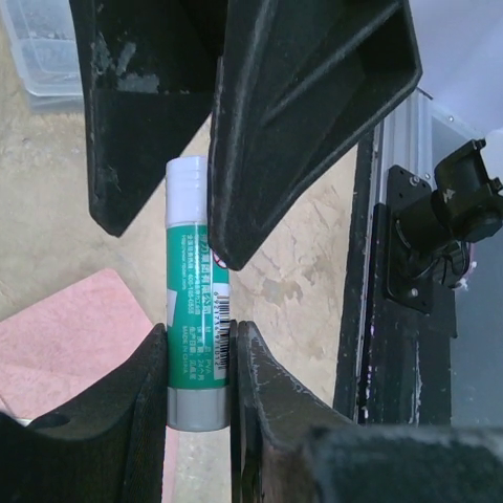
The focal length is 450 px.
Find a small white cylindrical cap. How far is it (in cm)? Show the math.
Position in the image: (188, 168)
Edges: (186, 157), (186, 223)
Size in pixels = 223 - 157 = 66 px
True size ≈ 1.9 cm
Depth = focal length * true size / size in pixels = 450 * 1.9 / 66 = 13.0 cm
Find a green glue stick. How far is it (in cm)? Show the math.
Position in the image: (197, 269)
Edges: (166, 294), (228, 293)
Size in pixels = sqrt((228 - 166)^2 + (294 - 293)^2) = 62 px
True size ≈ 1.8 cm
Depth = focal length * true size / size in pixels = 450 * 1.8 / 62 = 13.1 cm
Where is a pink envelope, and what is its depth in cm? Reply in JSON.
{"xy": [33, 361], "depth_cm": 32.2}
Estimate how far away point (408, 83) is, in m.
0.126
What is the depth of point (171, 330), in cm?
12.9
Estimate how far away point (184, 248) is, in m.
0.131
